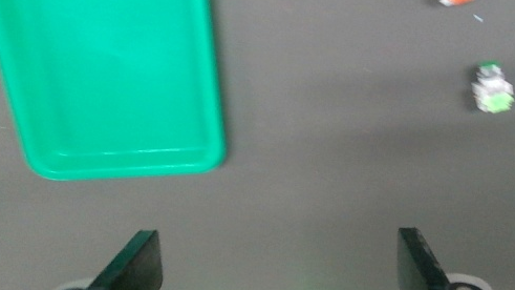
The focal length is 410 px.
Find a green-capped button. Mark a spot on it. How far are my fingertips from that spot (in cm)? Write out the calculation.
Where the fingertips would meet: pixel (280, 256), depth ≈ 16.4 cm
Green-capped button: pixel (492, 88), depth ≈ 53.1 cm
Ahead = object depth − fingertip depth = 53.1 − 16.4 = 36.7 cm
Right of the fingertips ≈ 25.4 cm
Down from the fingertips ≈ -8.0 cm
Straight-line distance = √(ahead² + right² + down²) = √(36.7² + 25.4² + (-8.0)²) = 45.3 cm
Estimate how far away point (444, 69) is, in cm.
54.9
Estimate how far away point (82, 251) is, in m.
0.619
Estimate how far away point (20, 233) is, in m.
0.606
